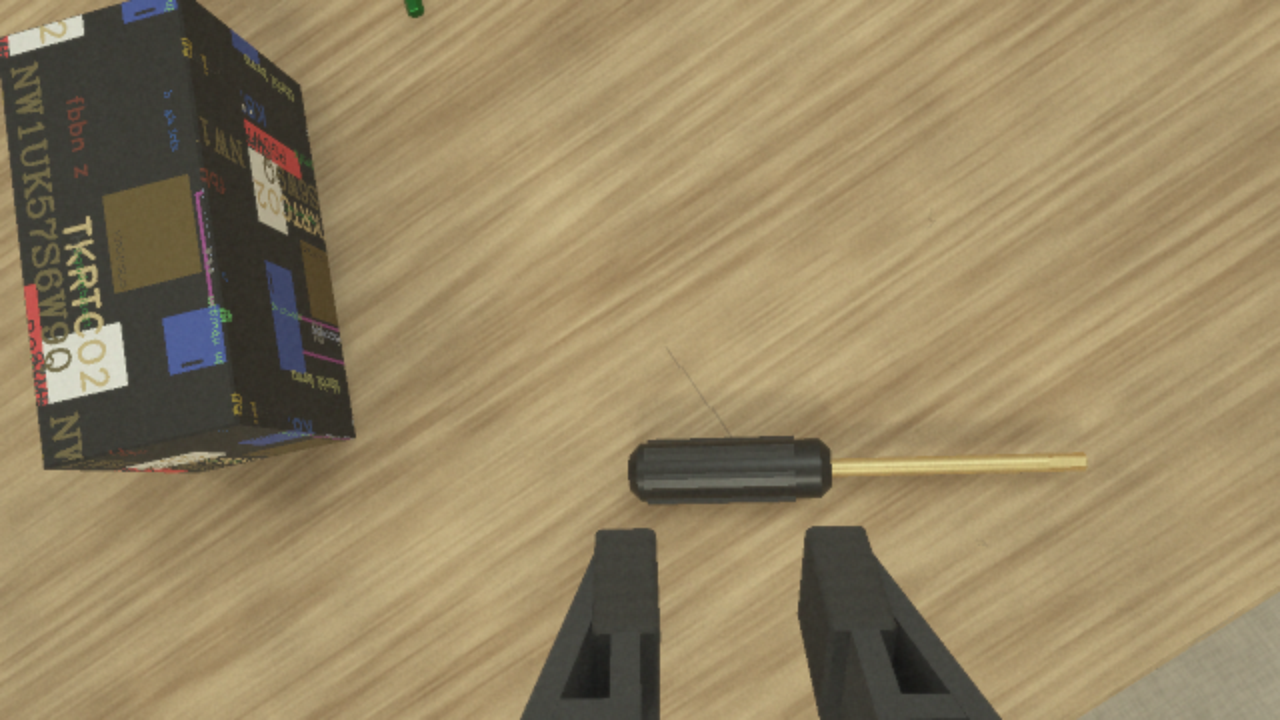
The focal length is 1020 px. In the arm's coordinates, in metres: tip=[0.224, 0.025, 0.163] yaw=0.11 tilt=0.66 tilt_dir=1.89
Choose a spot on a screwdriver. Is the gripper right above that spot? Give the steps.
Screwdriver: pixel (793, 469)
Going straight down, the gripper lands at: (772, 518)
Offset right in the picture: about 0.007 m
Offset up in the picture: about 0.013 m
Picture right, in the arm's axes = (cos(yaw), sin(yaw)) = (cos(0.11), sin(0.11)) = (0.994, 0.110)
Picture up, in the arm's axes = (-sin(yaw), cos(yaw)) = (-0.110, 0.994)
Move = offset right * picture right + offset up * picture up = 0.007 * (0.994, 0.110) + 0.013 * (-0.110, 0.994) = (0.006, 0.014) m
Goal = tip + move = (0.224, 0.025) + (0.006, 0.014) = (0.230, 0.039) m
Distance to move = sqrt(0.006^2 + 0.014^2) = 0.015 m
Lined up (within 0.02 m)? 0.015 < 0.02, so yes
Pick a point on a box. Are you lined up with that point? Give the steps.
Box: pixel (169, 245)
Going straight down, the gripper lands at: (772, 518)
Offset right in the picture: about -0.149 m
Offset up in the picture: about 0.072 m
Picture right, in the arm's axes = (cos(yaw), sin(yaw)) = (cos(0.11), sin(0.11)) = (0.994, 0.110)
Picture up, in the arm's axes = (-sin(yaw), cos(yaw)) = (-0.110, 0.994)
Move = offset right * picture right + offset up * picture up = -0.149 * (0.994, 0.110) + 0.072 * (-0.110, 0.994) = (-0.156, 0.055) m
Goal = tip + move = (0.224, 0.025) + (-0.156, 0.055) = (0.068, 0.080) m
Distance to move = sqrt((-0.156)^2 + 0.055^2) = 0.165 m
Lined up (within 0.02 m)? 0.165 >= 0.02, so no
